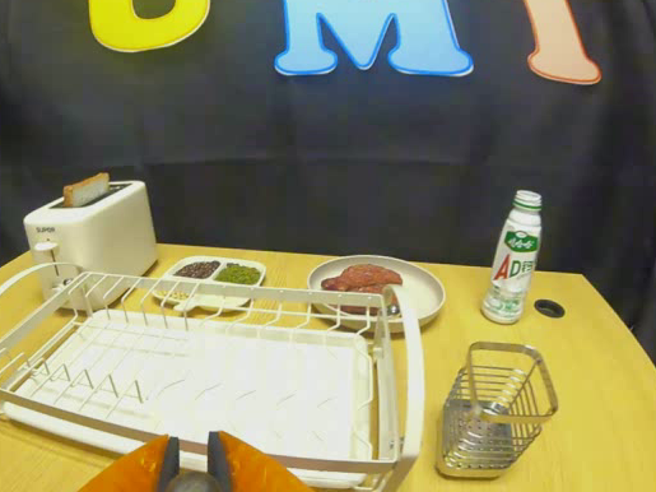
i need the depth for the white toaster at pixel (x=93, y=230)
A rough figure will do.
50 centimeters
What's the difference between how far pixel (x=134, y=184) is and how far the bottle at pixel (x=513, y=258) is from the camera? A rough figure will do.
12 centimeters
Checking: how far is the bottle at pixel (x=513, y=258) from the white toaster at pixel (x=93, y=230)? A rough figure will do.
57 centimeters
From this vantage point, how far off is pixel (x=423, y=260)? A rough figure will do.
78 centimeters
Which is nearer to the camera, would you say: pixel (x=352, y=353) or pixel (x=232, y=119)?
pixel (x=352, y=353)
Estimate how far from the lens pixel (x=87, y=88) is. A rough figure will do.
69 centimeters
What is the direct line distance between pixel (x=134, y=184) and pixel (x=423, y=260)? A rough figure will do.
55 centimeters
